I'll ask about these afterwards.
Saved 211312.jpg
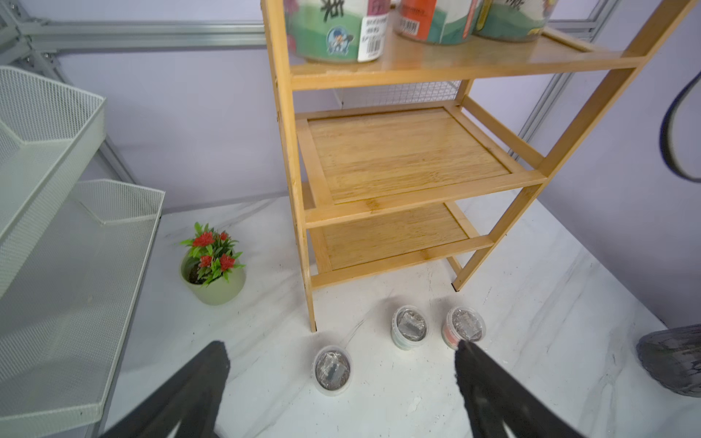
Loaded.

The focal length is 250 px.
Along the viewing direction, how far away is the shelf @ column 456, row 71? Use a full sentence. The shelf @ column 456, row 71 has a depth from the camera of 19.0cm.
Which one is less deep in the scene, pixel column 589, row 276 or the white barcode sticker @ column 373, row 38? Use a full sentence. Depth-wise, of pixel column 589, row 276 and the white barcode sticker @ column 373, row 38, the nearer is the white barcode sticker @ column 373, row 38.
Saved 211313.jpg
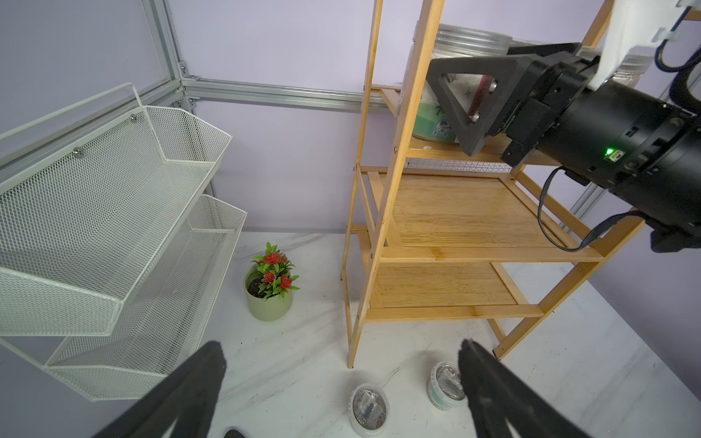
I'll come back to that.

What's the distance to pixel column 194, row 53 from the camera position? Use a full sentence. The z-distance from the camera to pixel column 194, row 53 is 51.6cm.
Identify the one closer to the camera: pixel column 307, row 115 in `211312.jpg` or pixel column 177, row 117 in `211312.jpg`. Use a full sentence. For pixel column 307, row 115 in `211312.jpg` versus pixel column 177, row 117 in `211312.jpg`, closer to the camera is pixel column 307, row 115 in `211312.jpg`.
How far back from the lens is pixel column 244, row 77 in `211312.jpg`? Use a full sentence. Pixel column 244, row 77 in `211312.jpg` has a depth from the camera of 52.6cm.
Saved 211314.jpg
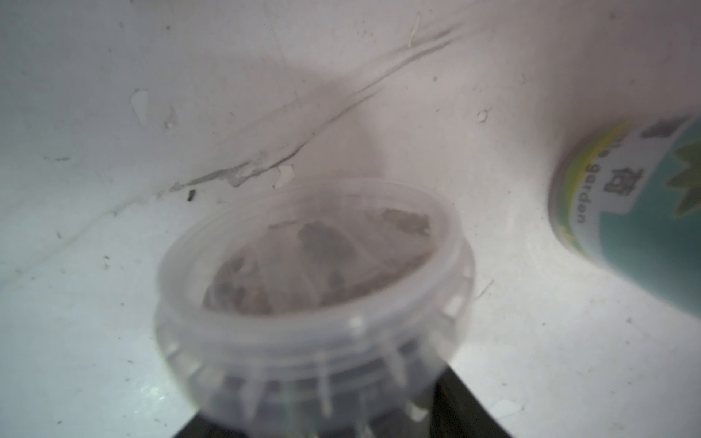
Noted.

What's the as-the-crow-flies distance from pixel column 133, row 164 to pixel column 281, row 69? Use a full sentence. The distance separating pixel column 133, row 164 and pixel column 281, row 69 is roughly 6.5cm.
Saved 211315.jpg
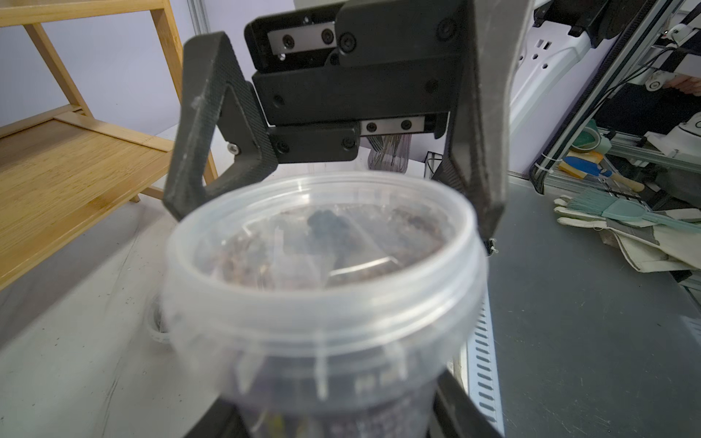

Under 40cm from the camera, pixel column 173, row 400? yes
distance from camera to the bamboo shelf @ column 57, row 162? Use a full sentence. The distance between the lens and the bamboo shelf @ column 57, row 162 is 28.0cm.
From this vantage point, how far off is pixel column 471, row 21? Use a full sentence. The picture puts pixel column 471, row 21 at a depth of 8.0cm.
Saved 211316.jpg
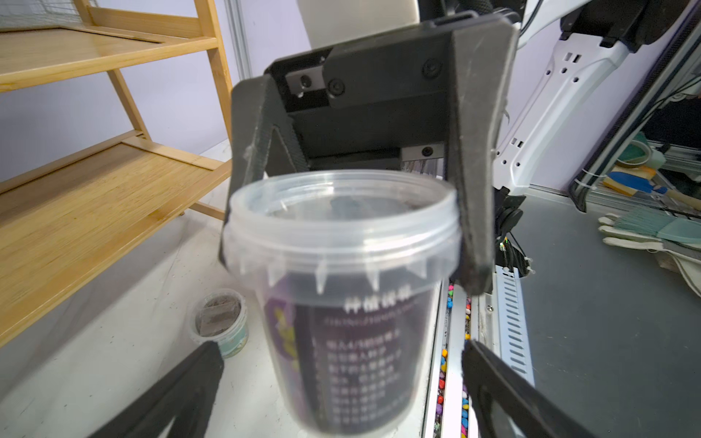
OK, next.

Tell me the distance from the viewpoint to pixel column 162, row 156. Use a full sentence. The camera is separated from pixel column 162, row 156 by 37.3cm.
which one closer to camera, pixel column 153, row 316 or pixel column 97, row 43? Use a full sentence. Depth-wise, of pixel column 153, row 316 and pixel column 97, row 43, the nearer is pixel column 97, row 43.
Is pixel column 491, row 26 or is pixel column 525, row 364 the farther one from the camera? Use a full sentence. Of the pair pixel column 491, row 26 and pixel column 525, row 364, the one farther out is pixel column 525, row 364.
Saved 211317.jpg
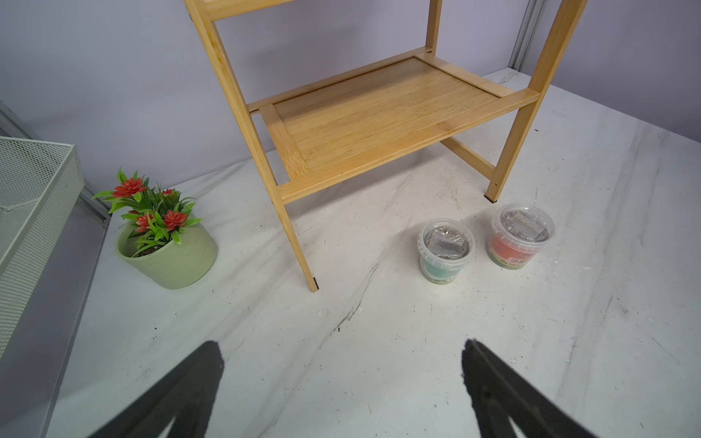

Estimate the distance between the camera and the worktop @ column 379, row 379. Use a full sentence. Looking through the camera, the worktop @ column 379, row 379 is about 28.7cm away.
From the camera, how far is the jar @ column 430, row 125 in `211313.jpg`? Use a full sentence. The distance from the camera to the jar @ column 430, row 125 in `211313.jpg` is 23.5cm.
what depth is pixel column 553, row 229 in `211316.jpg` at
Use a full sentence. Pixel column 553, row 229 in `211316.jpg` sits 56.4cm from the camera.
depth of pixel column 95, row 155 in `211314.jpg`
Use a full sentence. Pixel column 95, row 155 in `211314.jpg` appears at a camera distance of 9.2cm.
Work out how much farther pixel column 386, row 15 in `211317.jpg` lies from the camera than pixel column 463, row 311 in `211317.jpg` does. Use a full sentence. With pixel column 463, row 311 in `211317.jpg` set to zero depth, pixel column 386, row 15 in `211317.jpg` sits at 23.4cm.
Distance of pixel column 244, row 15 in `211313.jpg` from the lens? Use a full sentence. From where the picture was taken, pixel column 244, row 15 in `211313.jpg` is about 48.3cm away.
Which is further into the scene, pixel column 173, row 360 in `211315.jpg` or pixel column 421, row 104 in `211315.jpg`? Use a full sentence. Of pixel column 173, row 360 in `211315.jpg` and pixel column 421, row 104 in `211315.jpg`, the more distant from the viewpoint is pixel column 173, row 360 in `211315.jpg`.
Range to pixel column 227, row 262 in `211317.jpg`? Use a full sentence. As far as I can tell, pixel column 227, row 262 in `211317.jpg` is 41.7cm from the camera.
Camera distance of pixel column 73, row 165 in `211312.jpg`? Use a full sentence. The estimated depth of pixel column 73, row 165 in `211312.jpg` from the camera is 29.3cm.
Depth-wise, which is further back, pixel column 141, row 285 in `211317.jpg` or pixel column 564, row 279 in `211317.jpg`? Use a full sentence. Between pixel column 141, row 285 in `211317.jpg` and pixel column 564, row 279 in `211317.jpg`, the object deeper in the scene is pixel column 141, row 285 in `211317.jpg`.
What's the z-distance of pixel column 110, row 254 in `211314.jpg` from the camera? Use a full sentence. Looking through the camera, pixel column 110, row 254 in `211314.jpg` is about 10.0cm away.
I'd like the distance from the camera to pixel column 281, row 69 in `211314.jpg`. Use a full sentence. Measured from the camera, pixel column 281, row 69 in `211314.jpg` is 8.6cm away.
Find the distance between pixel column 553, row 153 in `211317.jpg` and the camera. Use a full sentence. Along the camera's viewing axis, pixel column 553, row 153 in `211317.jpg` is 49.3cm out.
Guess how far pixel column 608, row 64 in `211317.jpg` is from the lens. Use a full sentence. Pixel column 608, row 64 in `211317.jpg` lies at roughly 57.8cm from the camera.
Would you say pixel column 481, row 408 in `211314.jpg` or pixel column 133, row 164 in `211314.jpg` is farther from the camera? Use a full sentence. As for pixel column 481, row 408 in `211314.jpg` and pixel column 133, row 164 in `211314.jpg`, the farther away is pixel column 133, row 164 in `211314.jpg`.
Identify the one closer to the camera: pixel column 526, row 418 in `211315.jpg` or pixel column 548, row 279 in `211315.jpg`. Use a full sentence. For pixel column 526, row 418 in `211315.jpg` versus pixel column 548, row 279 in `211315.jpg`, closer to the camera is pixel column 526, row 418 in `211315.jpg`.
